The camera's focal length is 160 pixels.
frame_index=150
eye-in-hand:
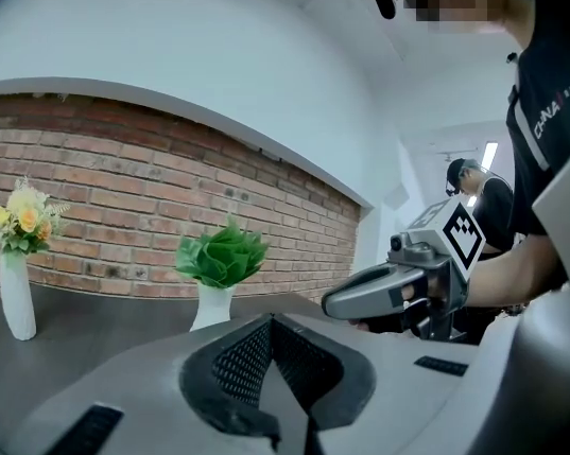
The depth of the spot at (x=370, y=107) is 135.6 cm.
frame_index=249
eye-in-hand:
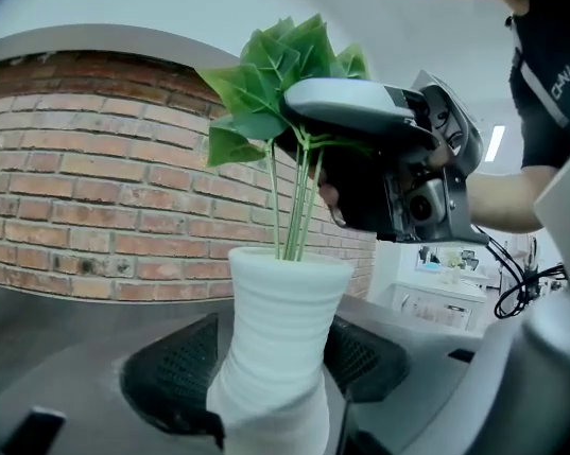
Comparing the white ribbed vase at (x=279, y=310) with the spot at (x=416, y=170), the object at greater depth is the spot at (x=416, y=170).
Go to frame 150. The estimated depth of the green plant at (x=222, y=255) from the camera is 19.4 cm.
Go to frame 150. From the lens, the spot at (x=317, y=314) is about 62.2 cm away.
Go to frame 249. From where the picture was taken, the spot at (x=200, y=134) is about 39.5 cm away.
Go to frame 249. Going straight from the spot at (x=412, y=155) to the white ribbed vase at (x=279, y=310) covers 16.3 cm.
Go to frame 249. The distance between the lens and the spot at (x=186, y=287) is 37.7 cm.
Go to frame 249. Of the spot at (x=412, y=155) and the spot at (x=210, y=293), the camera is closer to the spot at (x=412, y=155).
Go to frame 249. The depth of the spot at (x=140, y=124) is 28.8 cm.
